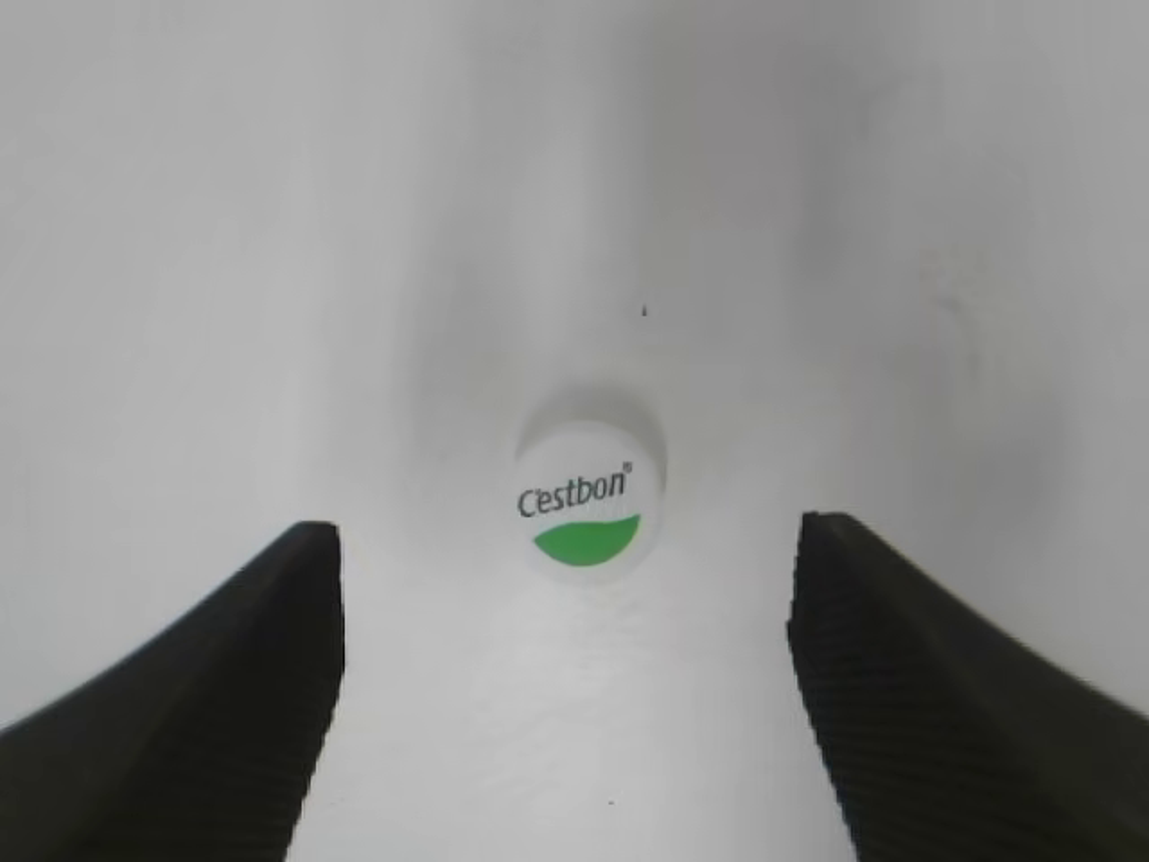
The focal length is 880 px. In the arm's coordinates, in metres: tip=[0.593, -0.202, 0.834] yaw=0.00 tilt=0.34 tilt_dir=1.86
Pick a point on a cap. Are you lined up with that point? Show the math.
Cap: pixel (589, 498)
Going straight down, the gripper lands at: (590, 506)
Gap right in the picture: about 0.000 m
Gap up in the picture: about 0.002 m
Picture right, in the arm's axes = (cos(yaw), sin(yaw)) = (cos(0.00), sin(0.00)) = (1.000, 0.000)
Picture up, in the arm's axes = (-sin(yaw), cos(yaw)) = (0.000, 1.000)
Move = gap right * picture right + gap up * picture up = 0.000 * (1.000, 0.000) + 0.002 * (0.000, 1.000) = (0.000, 0.002) m
Target = tip + move = (0.593, -0.202) + (0.000, 0.002) = (0.593, -0.200) m
Length of the move = sqrt(0.000^2 + 0.002^2) = 0.002 m
Lined up (within 0.02 m)? 0.002 < 0.02, so yes
